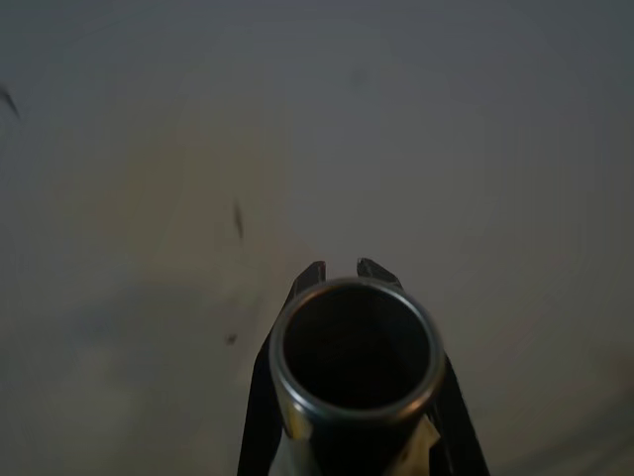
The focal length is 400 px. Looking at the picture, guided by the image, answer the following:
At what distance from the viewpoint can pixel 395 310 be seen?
0.067 meters

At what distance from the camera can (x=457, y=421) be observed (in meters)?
0.066

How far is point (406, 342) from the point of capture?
67 mm

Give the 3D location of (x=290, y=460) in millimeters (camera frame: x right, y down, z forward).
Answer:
(-5, 38, 68)

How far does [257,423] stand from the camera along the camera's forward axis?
7.0cm

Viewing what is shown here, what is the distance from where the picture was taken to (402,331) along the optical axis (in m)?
0.067

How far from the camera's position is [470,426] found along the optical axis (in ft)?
0.220

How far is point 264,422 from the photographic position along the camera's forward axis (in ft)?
0.230

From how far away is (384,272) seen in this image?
0.084m

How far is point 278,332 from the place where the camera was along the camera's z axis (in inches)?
2.53
